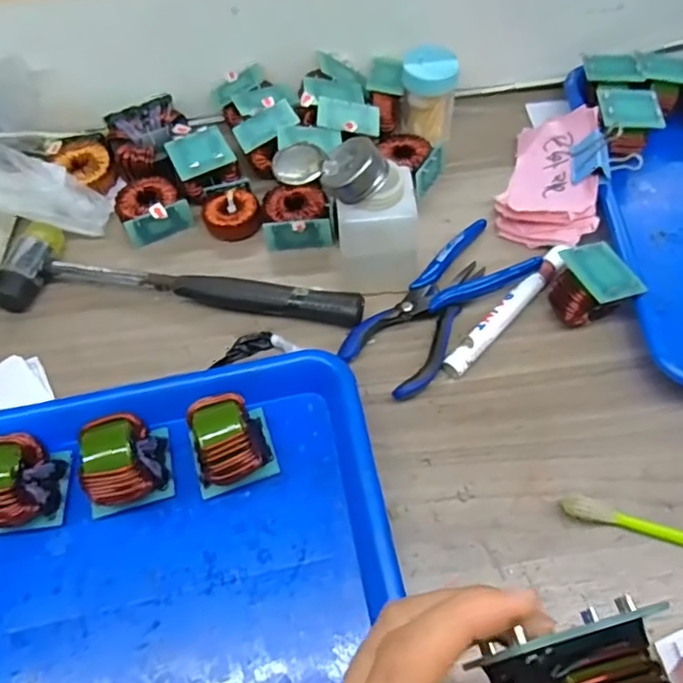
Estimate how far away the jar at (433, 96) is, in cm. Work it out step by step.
Opposite edges: (434, 45), (432, 147)
Real size ≈ 8.6 cm
Size in pixels = √((434 - 432)² + (147 - 45)²) = 102 px
Focal length ≈ 600 px
Depth = focal length · real size / size in pixels = 600 · 8.6 / 102 = 50.6 cm
